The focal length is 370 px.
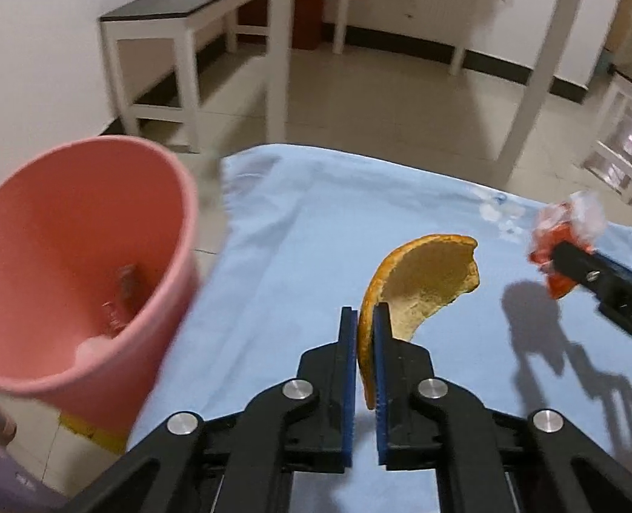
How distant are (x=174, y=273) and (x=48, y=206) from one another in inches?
7.96

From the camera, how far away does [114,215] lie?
0.324 meters

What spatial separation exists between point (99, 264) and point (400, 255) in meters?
0.348

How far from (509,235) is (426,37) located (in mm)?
1785

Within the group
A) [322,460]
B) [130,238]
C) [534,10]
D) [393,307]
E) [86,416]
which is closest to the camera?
[322,460]

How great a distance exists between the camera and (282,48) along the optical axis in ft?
2.408

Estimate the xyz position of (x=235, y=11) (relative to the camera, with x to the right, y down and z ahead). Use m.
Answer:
(-0.432, -1.169, 1.504)

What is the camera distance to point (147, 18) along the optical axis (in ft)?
2.474

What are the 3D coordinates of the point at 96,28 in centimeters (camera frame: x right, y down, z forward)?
(-64.8, -60.7, 76.9)

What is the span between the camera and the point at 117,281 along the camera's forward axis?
0.375m

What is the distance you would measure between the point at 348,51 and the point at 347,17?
200 mm

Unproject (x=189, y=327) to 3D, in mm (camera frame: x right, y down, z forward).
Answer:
(-75, 42, 208)

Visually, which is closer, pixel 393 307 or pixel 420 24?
pixel 393 307

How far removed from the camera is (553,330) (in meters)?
0.220

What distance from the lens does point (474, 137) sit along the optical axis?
4.122 feet

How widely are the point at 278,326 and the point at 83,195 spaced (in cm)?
23.1

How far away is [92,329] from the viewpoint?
0.363 m

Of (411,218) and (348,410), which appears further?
(411,218)

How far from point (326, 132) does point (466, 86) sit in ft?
2.736

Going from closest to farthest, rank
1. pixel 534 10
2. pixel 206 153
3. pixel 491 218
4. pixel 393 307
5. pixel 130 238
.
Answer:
pixel 393 307 → pixel 491 218 → pixel 130 238 → pixel 206 153 → pixel 534 10

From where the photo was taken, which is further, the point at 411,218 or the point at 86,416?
the point at 411,218

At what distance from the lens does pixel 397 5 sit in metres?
1.515

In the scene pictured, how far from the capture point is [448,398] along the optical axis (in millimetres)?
73
